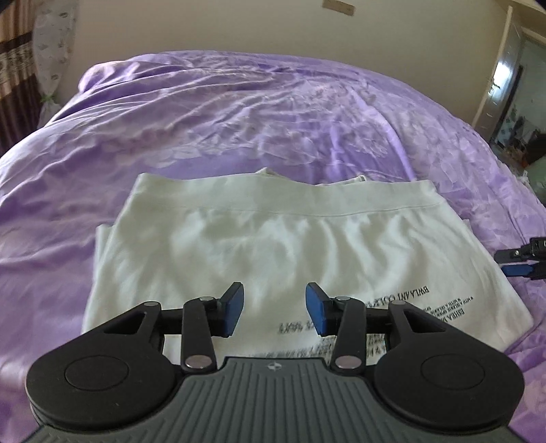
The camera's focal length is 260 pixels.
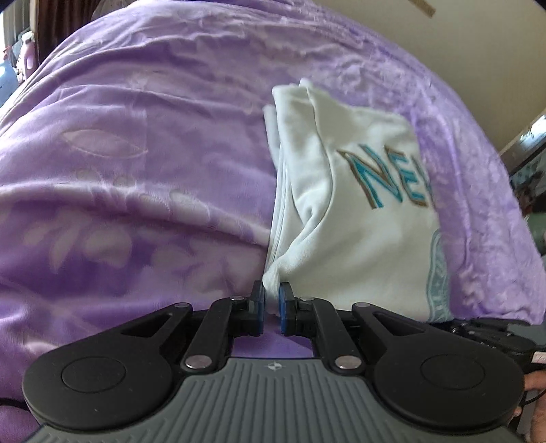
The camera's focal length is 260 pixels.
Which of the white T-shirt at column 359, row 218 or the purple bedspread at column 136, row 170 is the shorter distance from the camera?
the purple bedspread
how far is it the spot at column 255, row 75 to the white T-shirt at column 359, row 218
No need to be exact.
approx. 249 mm
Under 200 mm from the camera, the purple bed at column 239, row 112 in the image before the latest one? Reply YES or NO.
NO
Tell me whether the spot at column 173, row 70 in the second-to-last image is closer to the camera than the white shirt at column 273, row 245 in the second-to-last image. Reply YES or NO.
NO
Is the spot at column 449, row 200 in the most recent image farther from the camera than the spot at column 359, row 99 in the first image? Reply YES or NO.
NO
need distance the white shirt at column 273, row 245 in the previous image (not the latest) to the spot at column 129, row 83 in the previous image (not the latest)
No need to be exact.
approx. 530 mm
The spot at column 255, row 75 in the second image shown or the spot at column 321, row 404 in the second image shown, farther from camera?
the spot at column 255, row 75 in the second image shown
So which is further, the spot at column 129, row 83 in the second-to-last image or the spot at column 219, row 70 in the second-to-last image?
the spot at column 219, row 70 in the second-to-last image
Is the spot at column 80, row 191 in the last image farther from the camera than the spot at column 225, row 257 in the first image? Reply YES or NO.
NO
